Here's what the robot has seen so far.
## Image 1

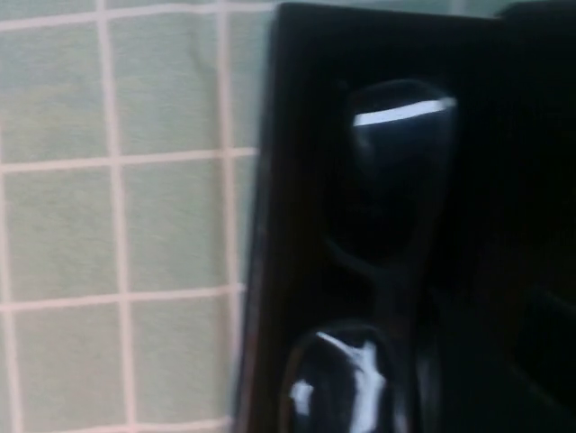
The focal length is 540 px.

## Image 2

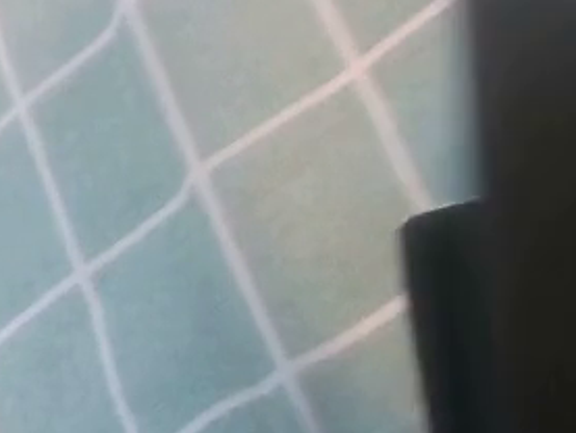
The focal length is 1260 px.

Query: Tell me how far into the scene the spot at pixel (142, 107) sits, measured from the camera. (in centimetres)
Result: 35.3
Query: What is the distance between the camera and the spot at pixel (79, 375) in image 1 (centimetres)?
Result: 20.7
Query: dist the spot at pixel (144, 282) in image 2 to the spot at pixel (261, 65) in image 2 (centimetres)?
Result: 6.4
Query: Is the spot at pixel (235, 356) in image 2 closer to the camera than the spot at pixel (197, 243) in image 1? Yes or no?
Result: No
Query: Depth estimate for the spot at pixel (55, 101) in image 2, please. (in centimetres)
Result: 36.9
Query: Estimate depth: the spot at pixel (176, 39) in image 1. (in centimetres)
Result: 19.9
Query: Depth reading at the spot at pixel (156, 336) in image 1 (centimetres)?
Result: 20.8
